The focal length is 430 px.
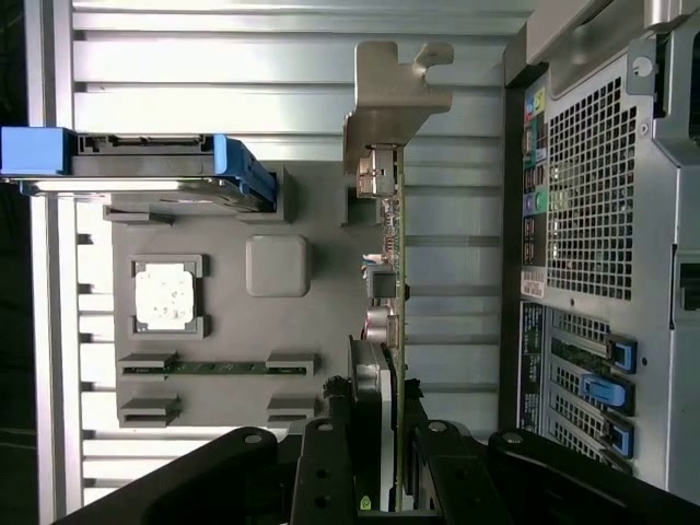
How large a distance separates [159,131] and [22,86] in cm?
116.7

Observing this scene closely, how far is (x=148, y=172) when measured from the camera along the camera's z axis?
187mm

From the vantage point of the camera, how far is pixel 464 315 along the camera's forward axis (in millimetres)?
346

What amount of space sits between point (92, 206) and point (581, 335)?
37.6 centimetres

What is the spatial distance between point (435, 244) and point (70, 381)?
1.039ft

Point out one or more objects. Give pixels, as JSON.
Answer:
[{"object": "gpu", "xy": [396, 252]}]

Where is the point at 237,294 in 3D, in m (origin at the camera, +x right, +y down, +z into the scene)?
(-0.087, 0.021, 0.339)

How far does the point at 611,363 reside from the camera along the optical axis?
0.215 m

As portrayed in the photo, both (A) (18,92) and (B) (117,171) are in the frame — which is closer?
(B) (117,171)

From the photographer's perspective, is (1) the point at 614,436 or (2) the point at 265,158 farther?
(2) the point at 265,158

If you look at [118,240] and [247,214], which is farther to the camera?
[118,240]

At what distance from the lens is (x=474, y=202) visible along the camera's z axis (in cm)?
34.2

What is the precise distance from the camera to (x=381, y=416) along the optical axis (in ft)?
0.419

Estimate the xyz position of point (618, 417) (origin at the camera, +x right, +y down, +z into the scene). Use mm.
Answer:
(134, 74, 212)

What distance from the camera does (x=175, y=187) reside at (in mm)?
193

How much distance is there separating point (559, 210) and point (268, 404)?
0.836ft

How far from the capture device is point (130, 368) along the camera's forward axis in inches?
12.58

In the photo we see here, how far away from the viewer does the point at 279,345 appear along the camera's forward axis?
1.121 ft
